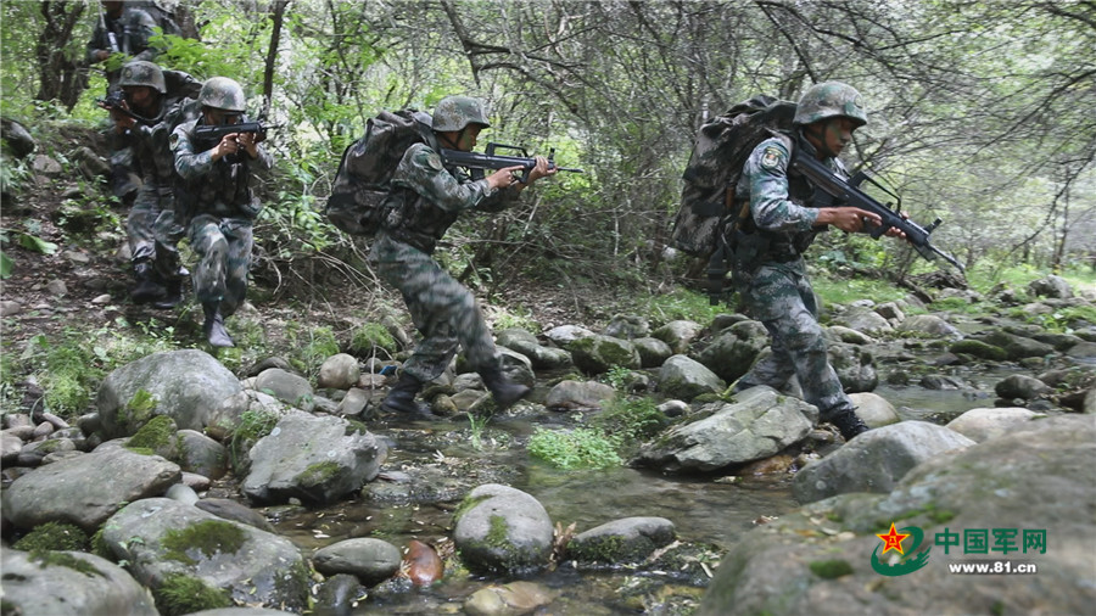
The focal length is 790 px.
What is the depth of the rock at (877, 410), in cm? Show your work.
Edges: (848, 395), (900, 419)
Physical span ≈ 37.0 cm
Apparent span = √((900 − 848)² + (419 − 395)²) = 57 px
Distance from the camera = focal length × physical span ÷ apparent span = 790 × 37.0 ÷ 57 = 512.8 cm
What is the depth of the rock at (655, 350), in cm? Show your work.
Edges: (635, 349), (671, 349)
Physical span ≈ 32.3 cm
Apparent span = 671 − 635 = 36 px
Distance from the camera = focal length × physical span ÷ apparent span = 790 × 32.3 ÷ 36 = 708.8 cm
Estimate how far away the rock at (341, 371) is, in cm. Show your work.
Edges: (318, 371), (361, 371)
Physical span ≈ 32.4 cm
Apparent span = 361 − 318 = 43 px
Distance from the camera = focal length × physical span ÷ apparent span = 790 × 32.4 ÷ 43 = 595.3 cm
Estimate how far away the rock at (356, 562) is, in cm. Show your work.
Edges: (314, 552), (398, 571)
Physical span ≈ 31.7 cm
Apparent span = √((398 − 314)² + (571 − 552)²) = 86 px
Distance from the camera = focal length × physical span ÷ apparent span = 790 × 31.7 ÷ 86 = 291.2 cm
